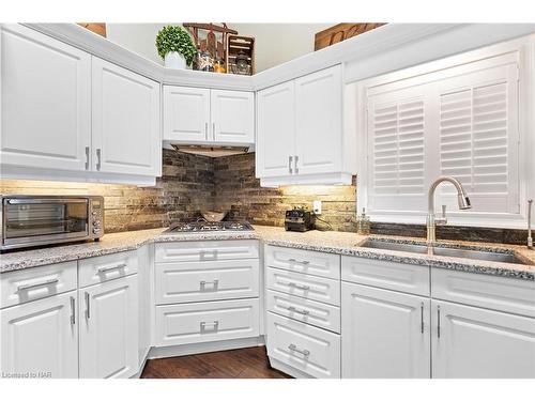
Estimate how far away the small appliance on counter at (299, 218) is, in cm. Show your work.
Edges: (284, 219), (315, 219)
True size ≈ 26.5 cm
Apparent size = 315 - 284 = 31 px
Focal length ≈ 270 px
Distance = focal length * true size / apparent size = 270 * 26.5 / 31 = 230.8 cm
